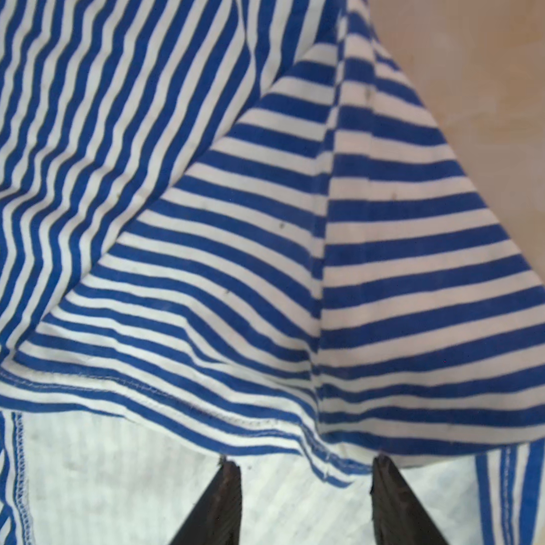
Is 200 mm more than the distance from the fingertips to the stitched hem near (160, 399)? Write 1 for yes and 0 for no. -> 1
